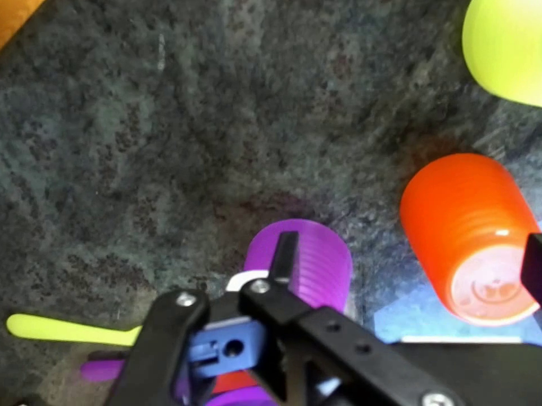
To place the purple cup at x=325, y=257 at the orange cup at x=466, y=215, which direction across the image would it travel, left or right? right
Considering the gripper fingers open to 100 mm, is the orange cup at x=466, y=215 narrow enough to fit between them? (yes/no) yes
